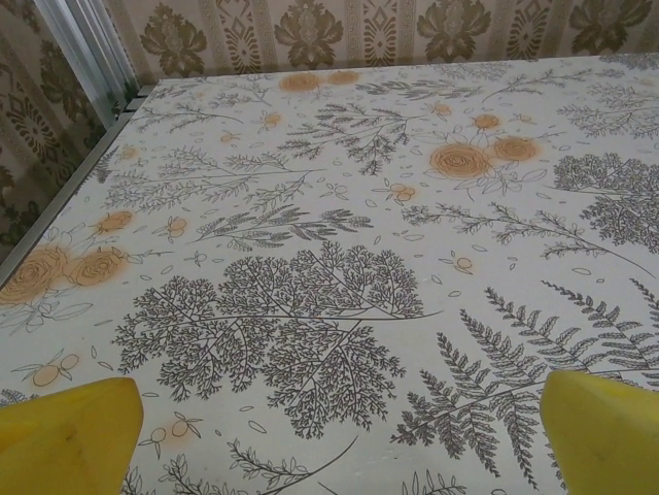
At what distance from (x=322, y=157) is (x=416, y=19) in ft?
0.66

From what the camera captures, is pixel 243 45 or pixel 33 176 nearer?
pixel 33 176

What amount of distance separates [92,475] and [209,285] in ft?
0.48

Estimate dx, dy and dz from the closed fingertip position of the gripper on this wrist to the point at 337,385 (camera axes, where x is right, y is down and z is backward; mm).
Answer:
(0, 26, -83)

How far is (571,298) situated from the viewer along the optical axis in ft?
0.64

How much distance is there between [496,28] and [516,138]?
0.545ft

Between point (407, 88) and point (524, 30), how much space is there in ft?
0.47

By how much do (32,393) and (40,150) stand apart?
26.3 cm

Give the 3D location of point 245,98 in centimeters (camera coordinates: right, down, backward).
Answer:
(-8.0, -13.7, -36.6)

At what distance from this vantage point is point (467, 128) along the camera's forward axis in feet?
0.99

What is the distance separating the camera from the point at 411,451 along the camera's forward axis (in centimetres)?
15.6

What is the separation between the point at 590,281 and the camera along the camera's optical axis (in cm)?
20.2

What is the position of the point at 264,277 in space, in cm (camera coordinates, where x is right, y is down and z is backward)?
(-3.8, 1.6, -22.1)

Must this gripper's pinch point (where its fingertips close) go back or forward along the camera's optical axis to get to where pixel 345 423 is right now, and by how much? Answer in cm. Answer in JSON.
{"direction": "forward", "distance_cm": 7.1}

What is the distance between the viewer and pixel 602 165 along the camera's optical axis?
0.26m

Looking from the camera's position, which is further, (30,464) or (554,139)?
(554,139)

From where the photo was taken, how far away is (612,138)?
28.1cm

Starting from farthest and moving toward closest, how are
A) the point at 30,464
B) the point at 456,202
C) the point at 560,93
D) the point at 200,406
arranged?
the point at 560,93 > the point at 456,202 > the point at 200,406 > the point at 30,464

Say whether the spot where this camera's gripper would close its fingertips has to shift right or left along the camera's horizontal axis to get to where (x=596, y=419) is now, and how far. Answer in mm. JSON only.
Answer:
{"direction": "right", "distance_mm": 48}

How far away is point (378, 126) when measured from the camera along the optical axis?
1.036ft

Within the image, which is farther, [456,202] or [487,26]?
[487,26]

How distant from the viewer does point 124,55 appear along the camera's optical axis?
42.6 cm

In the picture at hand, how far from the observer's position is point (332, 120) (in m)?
0.33

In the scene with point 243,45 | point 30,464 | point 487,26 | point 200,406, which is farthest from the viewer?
point 243,45

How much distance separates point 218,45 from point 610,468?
458mm

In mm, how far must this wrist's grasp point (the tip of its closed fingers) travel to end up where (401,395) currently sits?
87

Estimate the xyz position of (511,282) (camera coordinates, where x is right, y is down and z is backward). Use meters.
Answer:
(0.092, 0.017, -0.205)
